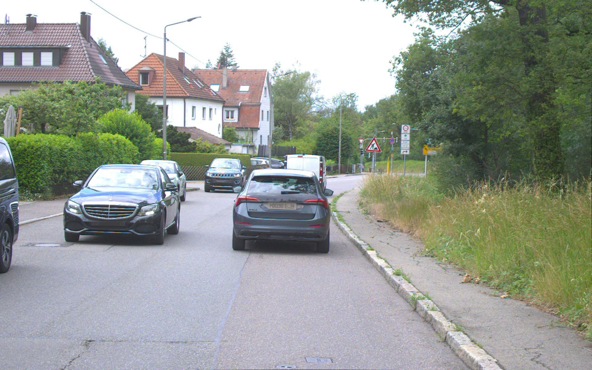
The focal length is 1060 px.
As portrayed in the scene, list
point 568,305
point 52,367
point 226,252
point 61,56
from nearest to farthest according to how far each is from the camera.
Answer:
point 52,367 < point 568,305 < point 226,252 < point 61,56

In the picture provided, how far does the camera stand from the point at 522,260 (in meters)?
12.8

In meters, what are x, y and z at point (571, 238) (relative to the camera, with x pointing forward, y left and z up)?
(12.03, -3.16, -0.65)

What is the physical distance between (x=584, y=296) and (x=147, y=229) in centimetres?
996

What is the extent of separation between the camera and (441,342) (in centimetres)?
952

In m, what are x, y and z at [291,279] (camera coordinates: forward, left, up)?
(14.37, 0.03, -1.33)

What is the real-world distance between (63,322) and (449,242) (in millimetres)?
9165

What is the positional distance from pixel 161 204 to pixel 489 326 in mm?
10093

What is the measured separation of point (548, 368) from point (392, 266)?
777 cm

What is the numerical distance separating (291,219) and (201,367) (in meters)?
9.46

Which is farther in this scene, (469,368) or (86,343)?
(86,343)

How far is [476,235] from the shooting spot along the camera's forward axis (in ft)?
54.6

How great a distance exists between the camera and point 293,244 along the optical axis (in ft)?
58.2

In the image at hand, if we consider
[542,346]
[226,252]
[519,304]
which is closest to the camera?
[542,346]

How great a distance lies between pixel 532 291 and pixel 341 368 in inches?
186

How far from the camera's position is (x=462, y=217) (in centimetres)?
1600

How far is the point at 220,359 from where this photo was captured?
334 inches

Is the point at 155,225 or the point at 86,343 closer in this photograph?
the point at 86,343

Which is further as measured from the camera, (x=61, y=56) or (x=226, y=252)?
(x=61, y=56)

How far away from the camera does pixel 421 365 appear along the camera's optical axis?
8355 mm

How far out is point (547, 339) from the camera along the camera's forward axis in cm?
921

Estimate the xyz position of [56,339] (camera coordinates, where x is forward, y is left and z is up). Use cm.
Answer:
(919, 206, -137)

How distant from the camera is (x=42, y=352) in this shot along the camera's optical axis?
865 cm
